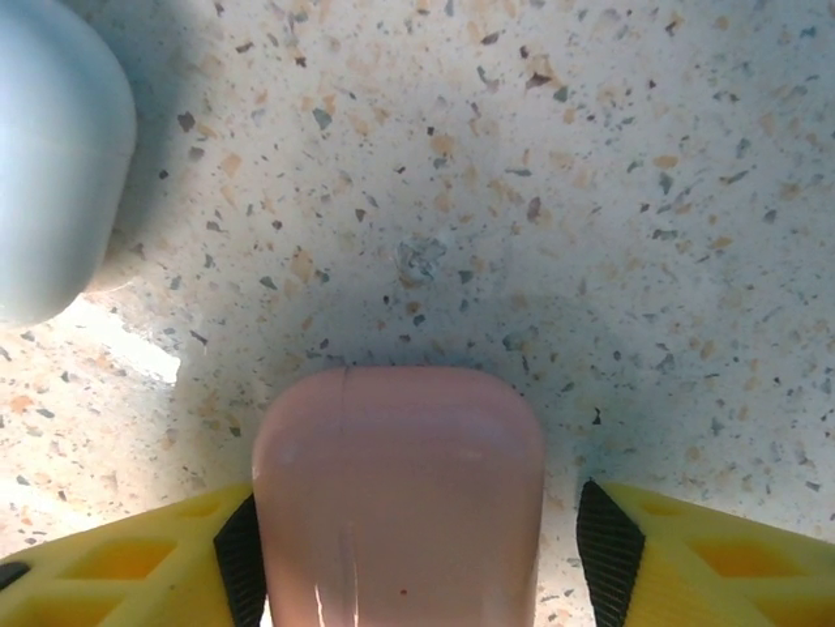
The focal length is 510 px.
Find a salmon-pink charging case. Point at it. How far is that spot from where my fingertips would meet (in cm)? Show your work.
Where the fingertips would meet: at (426, 508), depth ≈ 9.3 cm
Salmon-pink charging case: at (398, 477), depth ≈ 7.2 cm
Ahead = object depth − fingertip depth = 7.2 − 9.3 = -2.1 cm
Right of the fingertips ≈ -0.4 cm
Down from the fingertips ≈ -1.2 cm
Total distance = √(ahead² + right² + down²) = √((-2.1)² + (-0.4)² + (-1.2)²) = 2.5 cm
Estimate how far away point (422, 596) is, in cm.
7.7
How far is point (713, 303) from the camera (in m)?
0.09
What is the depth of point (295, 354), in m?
0.09
